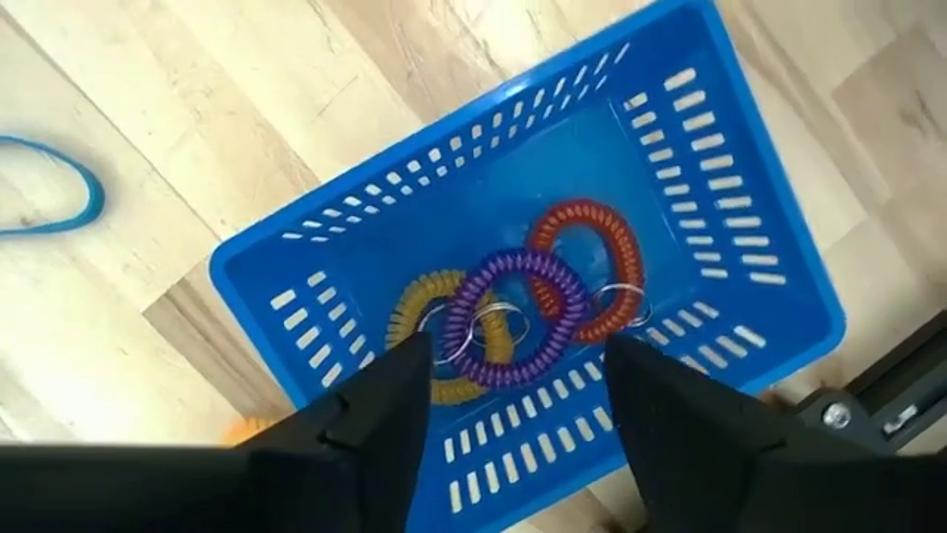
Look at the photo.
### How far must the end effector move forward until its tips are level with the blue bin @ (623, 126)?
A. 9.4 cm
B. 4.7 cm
A. 9.4 cm

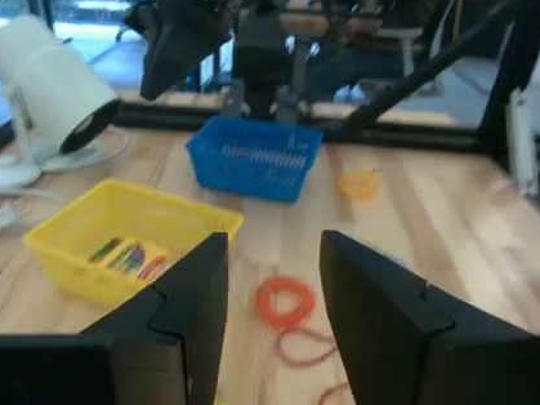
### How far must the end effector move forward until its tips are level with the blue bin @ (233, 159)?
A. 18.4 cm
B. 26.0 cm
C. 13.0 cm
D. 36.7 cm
D. 36.7 cm

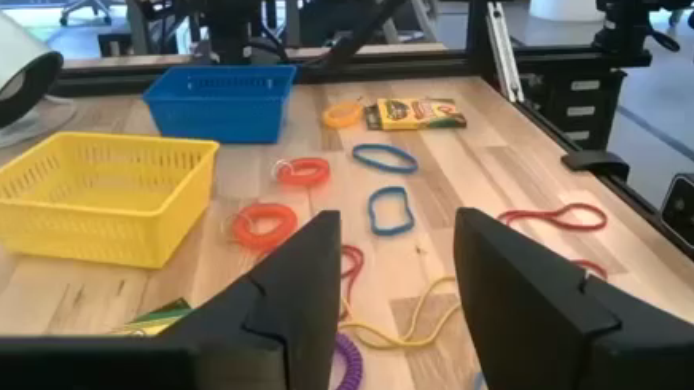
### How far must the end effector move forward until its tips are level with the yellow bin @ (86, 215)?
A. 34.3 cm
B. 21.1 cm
B. 21.1 cm

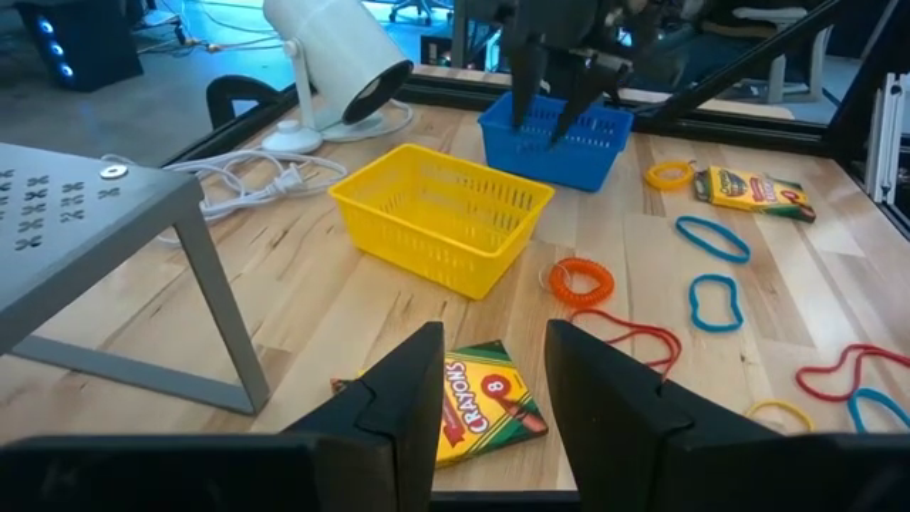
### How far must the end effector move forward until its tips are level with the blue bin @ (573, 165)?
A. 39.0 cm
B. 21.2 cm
A. 39.0 cm

